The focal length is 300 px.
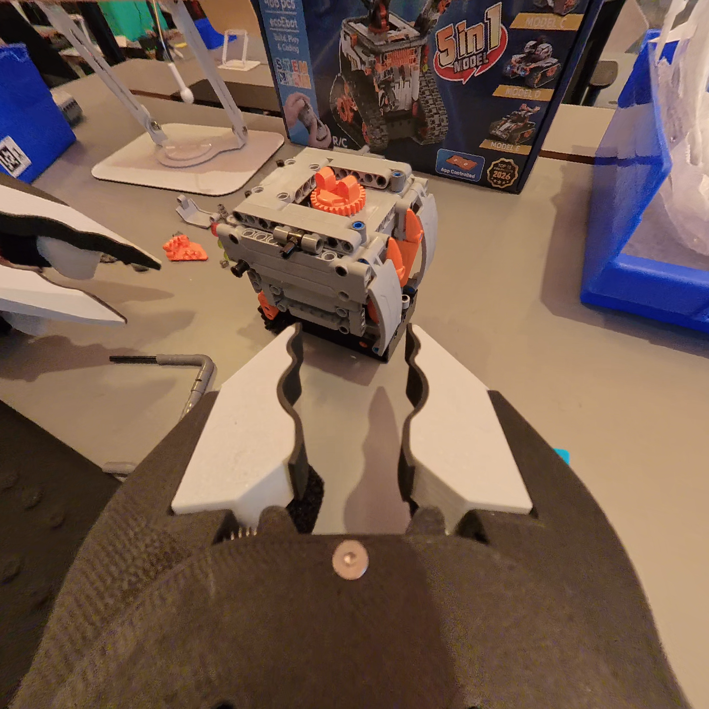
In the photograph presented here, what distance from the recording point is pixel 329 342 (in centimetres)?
23.2

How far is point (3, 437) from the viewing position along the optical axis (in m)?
0.18

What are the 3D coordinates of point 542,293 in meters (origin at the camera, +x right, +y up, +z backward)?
(0.157, 0.051, -0.248)

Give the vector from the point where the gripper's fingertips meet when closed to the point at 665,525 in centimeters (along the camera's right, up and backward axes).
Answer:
(16.3, -10.4, -0.4)

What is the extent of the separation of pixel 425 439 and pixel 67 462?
222 mm

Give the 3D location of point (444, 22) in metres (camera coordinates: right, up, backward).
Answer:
(0.076, 0.280, -0.251)

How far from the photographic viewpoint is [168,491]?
63mm

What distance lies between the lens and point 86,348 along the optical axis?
0.24 m

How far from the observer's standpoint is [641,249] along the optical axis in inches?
8.95

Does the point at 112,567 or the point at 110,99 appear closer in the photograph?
the point at 112,567

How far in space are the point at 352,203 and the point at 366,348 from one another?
9.6 centimetres

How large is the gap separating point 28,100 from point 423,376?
629 mm

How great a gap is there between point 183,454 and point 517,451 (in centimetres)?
8.1

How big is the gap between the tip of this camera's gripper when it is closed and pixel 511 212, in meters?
0.26

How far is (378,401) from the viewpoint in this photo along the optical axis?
203 mm

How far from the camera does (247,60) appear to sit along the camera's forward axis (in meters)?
1.68

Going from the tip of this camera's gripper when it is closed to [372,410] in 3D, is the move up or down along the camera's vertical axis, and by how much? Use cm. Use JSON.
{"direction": "down", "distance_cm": 5.2}

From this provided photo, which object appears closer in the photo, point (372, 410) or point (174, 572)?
point (174, 572)

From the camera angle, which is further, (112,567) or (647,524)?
(647,524)

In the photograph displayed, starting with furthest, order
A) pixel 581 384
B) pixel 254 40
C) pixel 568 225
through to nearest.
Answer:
pixel 254 40 → pixel 568 225 → pixel 581 384

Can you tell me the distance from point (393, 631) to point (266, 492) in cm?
3.6

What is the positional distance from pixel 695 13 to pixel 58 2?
1.805 ft

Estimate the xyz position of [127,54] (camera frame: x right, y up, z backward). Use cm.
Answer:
(-153.9, 203.7, -201.7)

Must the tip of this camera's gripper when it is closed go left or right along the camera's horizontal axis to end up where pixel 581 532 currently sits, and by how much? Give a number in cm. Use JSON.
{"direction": "right", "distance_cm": 4.3}

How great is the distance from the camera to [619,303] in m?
0.22

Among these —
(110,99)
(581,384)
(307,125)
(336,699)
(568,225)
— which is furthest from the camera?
(110,99)

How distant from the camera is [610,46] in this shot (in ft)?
7.60
